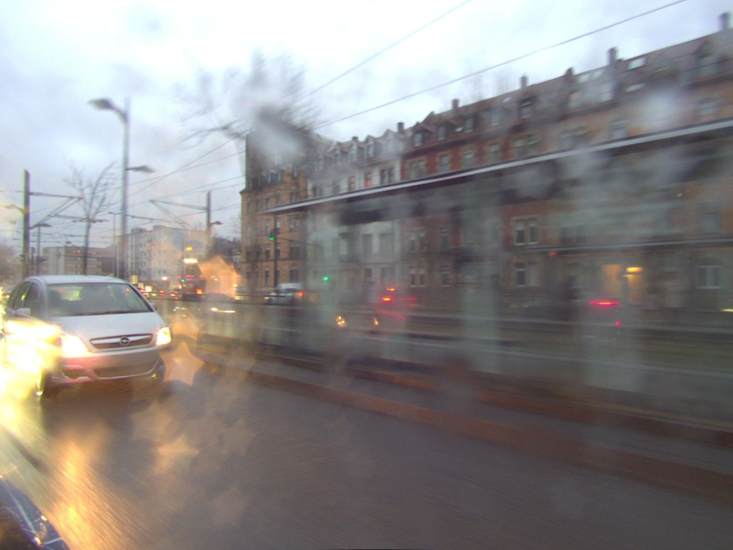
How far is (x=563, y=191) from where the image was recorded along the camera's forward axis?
6103 millimetres

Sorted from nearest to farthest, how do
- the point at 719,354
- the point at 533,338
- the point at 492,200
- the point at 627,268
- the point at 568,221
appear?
the point at 719,354, the point at 492,200, the point at 533,338, the point at 627,268, the point at 568,221

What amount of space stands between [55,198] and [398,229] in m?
30.8

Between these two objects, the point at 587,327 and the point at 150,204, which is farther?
the point at 150,204

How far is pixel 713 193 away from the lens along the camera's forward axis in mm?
3743

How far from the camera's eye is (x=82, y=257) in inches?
689

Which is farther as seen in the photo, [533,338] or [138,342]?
[533,338]

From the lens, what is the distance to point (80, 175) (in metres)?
18.0

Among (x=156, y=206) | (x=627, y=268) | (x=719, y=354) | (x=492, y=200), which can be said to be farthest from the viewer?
(x=156, y=206)

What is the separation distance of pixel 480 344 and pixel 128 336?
308 inches

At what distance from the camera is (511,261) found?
128 feet

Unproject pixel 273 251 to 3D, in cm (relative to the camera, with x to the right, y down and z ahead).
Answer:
(-1255, -313, 6258)

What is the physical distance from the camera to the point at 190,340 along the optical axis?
9.74m

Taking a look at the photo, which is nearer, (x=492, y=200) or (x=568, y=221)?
(x=492, y=200)

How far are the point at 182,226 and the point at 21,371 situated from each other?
26091 mm

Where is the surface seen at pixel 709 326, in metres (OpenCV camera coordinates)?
(2.90, 0.42, 3.78)

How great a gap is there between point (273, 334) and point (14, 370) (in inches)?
175

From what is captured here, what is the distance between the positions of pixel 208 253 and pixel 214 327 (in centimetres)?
2617

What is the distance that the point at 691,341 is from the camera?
3.86 metres

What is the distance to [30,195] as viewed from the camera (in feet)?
94.0

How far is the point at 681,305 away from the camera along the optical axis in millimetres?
3883

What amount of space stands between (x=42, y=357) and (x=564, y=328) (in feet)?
41.7

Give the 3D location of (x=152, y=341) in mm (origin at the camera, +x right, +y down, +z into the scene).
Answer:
(-3240, 975, 7032)
